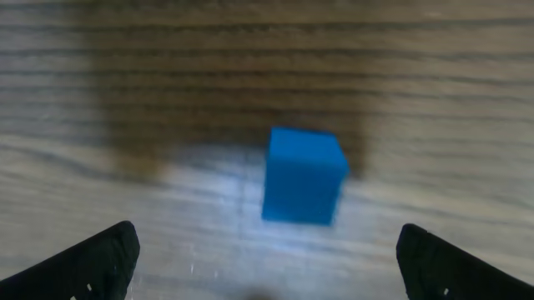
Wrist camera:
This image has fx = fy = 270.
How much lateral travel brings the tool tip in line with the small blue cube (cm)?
right 1.1 cm
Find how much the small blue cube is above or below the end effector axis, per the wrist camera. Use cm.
up 2.5 cm
